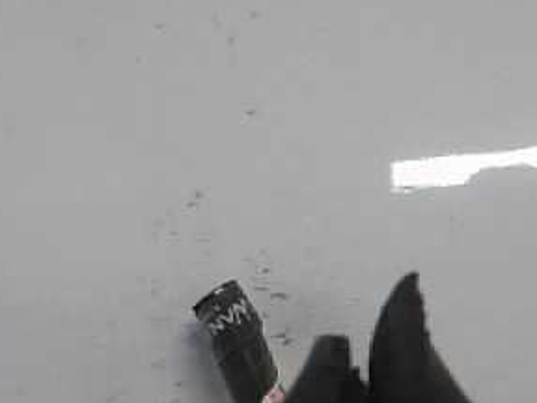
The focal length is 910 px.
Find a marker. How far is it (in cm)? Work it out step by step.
Location: (228, 314)
Opposite edges: (220, 366), (265, 347)
Size in pixels = sqrt((265 - 220)^2 + (366 - 347)^2) = 49 px
True size ≈ 1.7 cm
Distance = focal length * true size / size in pixels = 910 * 1.7 / 49 = 31.6 cm
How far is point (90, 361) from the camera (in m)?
0.361
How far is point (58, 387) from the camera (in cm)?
36.0
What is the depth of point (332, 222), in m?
0.365
